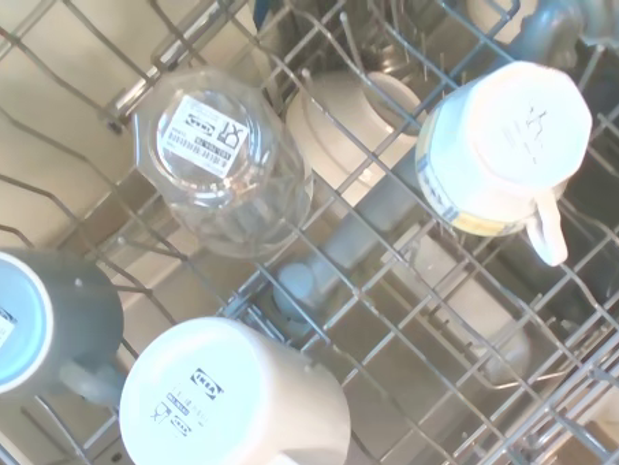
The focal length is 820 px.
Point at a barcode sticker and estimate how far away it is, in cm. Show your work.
Pixel: (202, 136)
Endpoints: (172, 120), (236, 153)
Size in pixels = √((236 − 172)² + (153 − 120)²) = 72 px
Real size ≈ 3.1 cm
Distance = focal length × real size / size in pixels = 820 × 3.1 / 72 = 35.3 cm
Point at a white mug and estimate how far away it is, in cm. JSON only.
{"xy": [503, 142], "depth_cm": 37.5}
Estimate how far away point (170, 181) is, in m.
0.376
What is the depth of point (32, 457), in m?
0.670
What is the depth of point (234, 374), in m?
0.393
